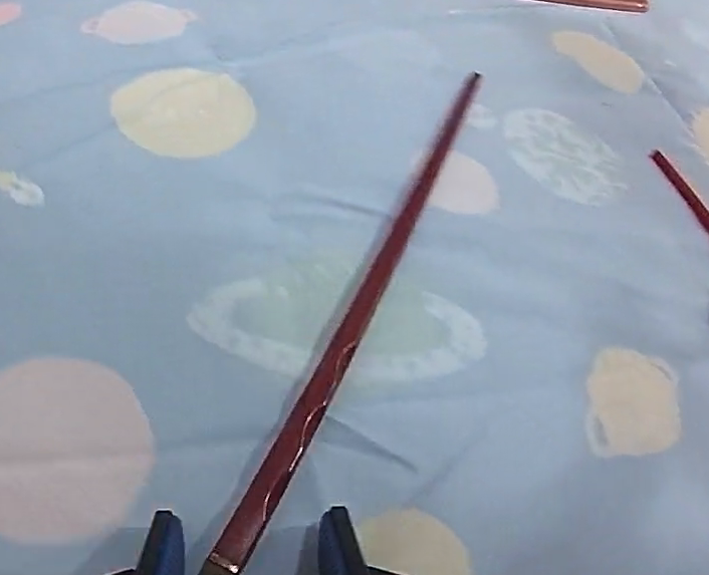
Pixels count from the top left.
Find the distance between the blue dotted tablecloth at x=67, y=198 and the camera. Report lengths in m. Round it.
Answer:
0.16 meters.
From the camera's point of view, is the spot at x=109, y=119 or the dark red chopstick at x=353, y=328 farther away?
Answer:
The spot at x=109, y=119.
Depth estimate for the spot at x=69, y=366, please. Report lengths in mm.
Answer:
133 millimeters.
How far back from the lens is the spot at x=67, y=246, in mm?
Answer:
152 millimeters.
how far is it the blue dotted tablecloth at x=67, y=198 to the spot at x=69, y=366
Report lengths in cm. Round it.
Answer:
6 centimeters.
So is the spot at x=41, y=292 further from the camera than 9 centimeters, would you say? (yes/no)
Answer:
Yes.
